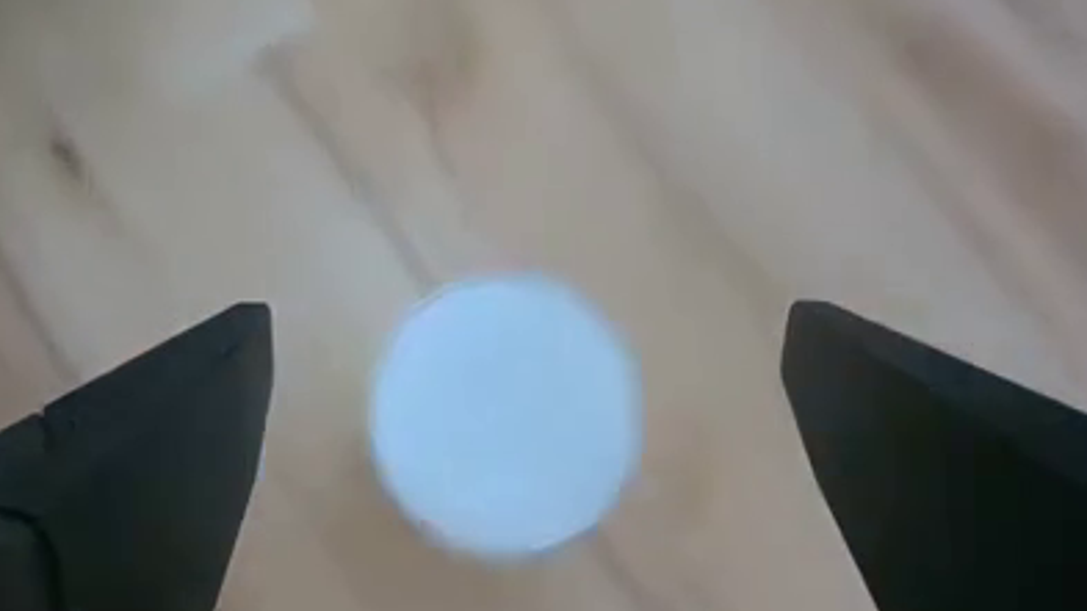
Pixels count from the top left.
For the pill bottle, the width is 1.7 in.
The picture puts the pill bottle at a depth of 5.6 in.
